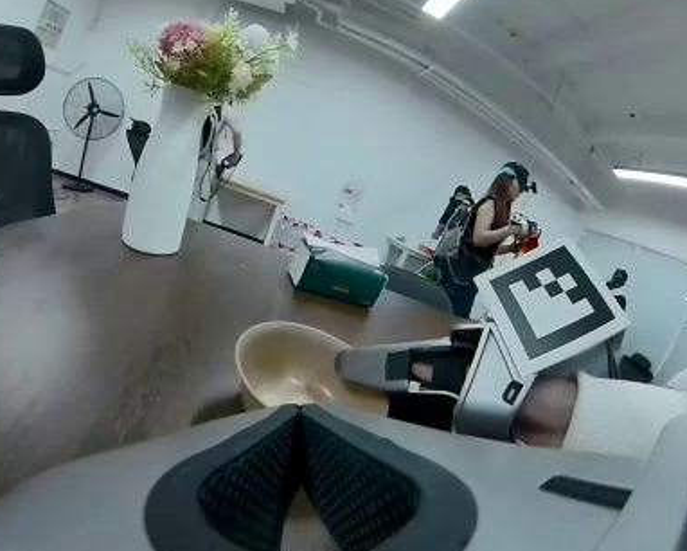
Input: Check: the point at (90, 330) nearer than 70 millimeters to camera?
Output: no
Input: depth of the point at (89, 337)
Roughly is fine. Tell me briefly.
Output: Somewhere near 155 millimeters.
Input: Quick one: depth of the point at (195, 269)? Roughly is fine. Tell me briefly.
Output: That's 347 millimeters.
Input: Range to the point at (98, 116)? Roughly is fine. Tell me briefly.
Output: It's about 2098 millimeters away.
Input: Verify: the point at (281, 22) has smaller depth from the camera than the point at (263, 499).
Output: no
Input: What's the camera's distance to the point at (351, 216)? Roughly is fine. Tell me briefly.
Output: That's 3305 millimeters.
